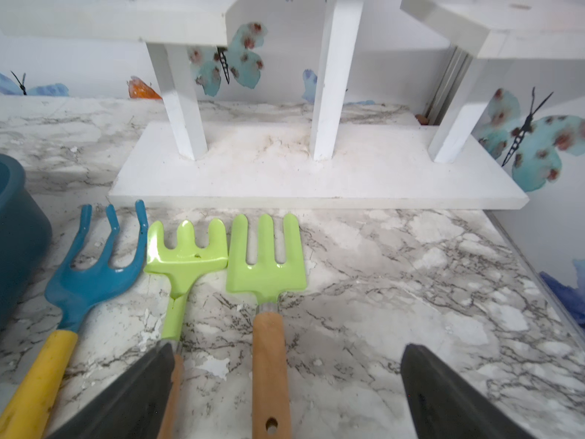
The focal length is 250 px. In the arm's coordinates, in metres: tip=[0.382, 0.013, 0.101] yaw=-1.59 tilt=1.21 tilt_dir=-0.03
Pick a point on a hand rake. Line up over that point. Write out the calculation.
Hand rake: pixel (268, 278)
Going straight down, the gripper lands at: (275, 400)
Gap right in the image ≈ -0.009 m
Gap up in the image ≈ 0.087 m
Image right, in the arm's axes = (cos(yaw), sin(yaw)) = (cos(-1.59), sin(-1.59)) = (-0.019, -1.000)
Image up, in the arm's axes = (-sin(yaw), cos(yaw)) = (1.000, -0.019)
Move = gap right × image right + gap up × image up = -0.009 × (-0.019, -1.000) + 0.087 × (1.000, -0.019) = (0.087, 0.007) m
Target = tip + move = (0.382, 0.013) + (0.087, 0.007) = (0.469, 0.020) m
Distance to move = √(0.087² + 0.007²) = 0.087 m
Already lined up (within 0.02 m)? 0.087 ≥ 0.02, so no
